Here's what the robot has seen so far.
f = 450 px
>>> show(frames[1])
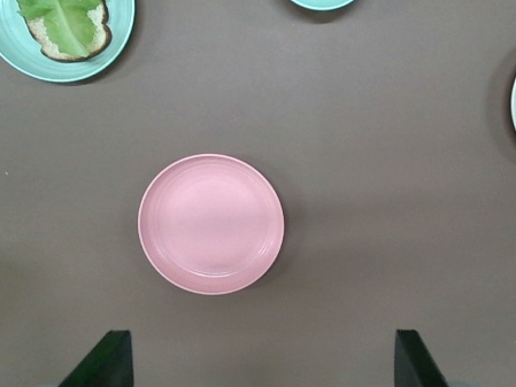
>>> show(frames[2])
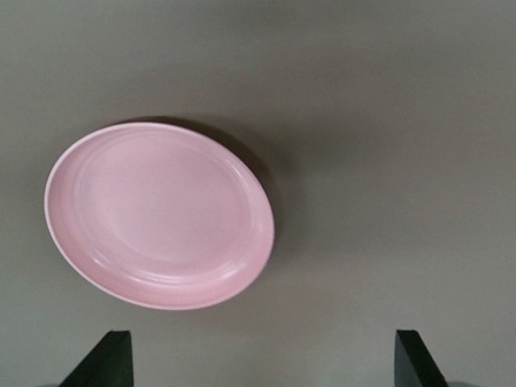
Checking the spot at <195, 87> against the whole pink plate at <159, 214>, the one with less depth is the spot at <195, 87>.
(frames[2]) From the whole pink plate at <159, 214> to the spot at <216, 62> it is 155 mm.
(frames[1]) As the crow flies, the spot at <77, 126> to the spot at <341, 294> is 439 mm.
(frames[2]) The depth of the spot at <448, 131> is 358 mm.
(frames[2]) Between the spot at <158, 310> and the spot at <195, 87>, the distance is 257 mm.
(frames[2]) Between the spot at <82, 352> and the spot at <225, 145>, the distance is 326 mm.
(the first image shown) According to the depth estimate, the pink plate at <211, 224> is 634 mm from the camera.
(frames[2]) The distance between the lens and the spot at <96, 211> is 422 mm.
